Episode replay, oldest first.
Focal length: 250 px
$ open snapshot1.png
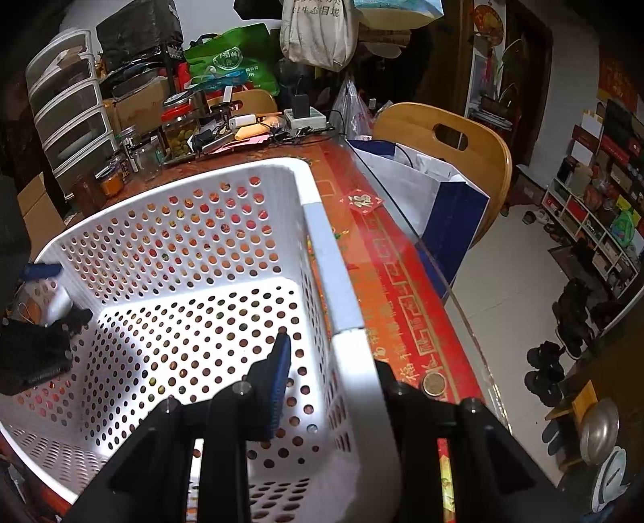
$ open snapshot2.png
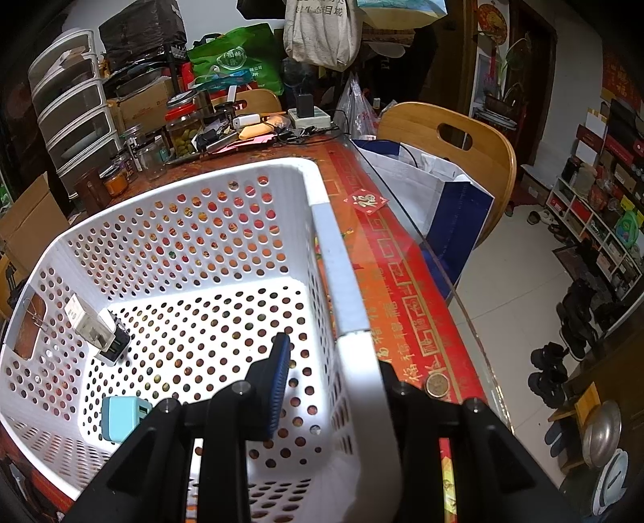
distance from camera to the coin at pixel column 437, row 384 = 7 inches
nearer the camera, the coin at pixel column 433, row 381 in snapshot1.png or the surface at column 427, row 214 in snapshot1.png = The coin at pixel column 433, row 381 in snapshot1.png
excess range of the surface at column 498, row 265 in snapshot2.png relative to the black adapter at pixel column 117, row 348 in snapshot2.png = 41 inches
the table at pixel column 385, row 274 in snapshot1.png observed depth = 10 inches
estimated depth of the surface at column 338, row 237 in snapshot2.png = 4 inches
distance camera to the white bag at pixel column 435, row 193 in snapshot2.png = 17 inches
